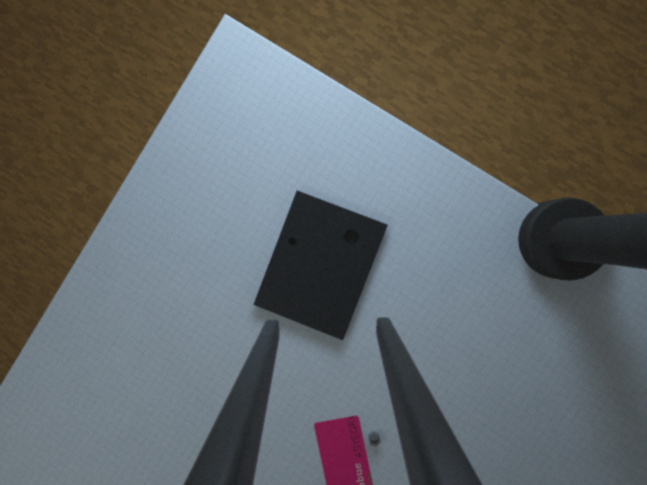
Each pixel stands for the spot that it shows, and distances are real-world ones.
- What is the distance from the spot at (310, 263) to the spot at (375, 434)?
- approximately 21.1cm
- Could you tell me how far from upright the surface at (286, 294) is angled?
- approximately 90°
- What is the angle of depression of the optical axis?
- approximately 87°
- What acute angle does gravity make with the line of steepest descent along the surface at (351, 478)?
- approximately 90°
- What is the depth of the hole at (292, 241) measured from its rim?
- approximately 0.6cm
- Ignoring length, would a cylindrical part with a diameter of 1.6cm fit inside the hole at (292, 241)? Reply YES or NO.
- NO
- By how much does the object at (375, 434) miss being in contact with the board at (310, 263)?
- approximately 11.3cm
